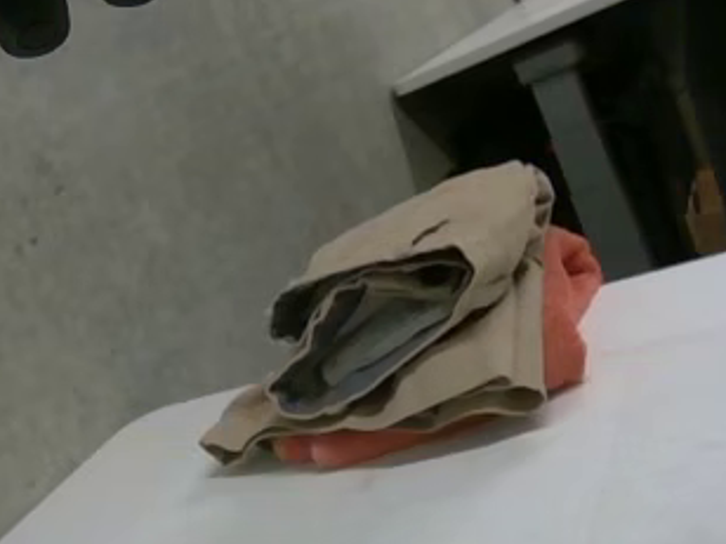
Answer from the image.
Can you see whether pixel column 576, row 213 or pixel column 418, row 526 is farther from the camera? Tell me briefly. Probably pixel column 576, row 213.
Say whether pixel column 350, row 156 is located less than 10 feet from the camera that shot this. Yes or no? yes
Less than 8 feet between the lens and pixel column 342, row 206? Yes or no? yes
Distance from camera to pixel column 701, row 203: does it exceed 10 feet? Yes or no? no
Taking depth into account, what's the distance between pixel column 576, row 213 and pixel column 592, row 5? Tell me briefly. approx 1.5 feet
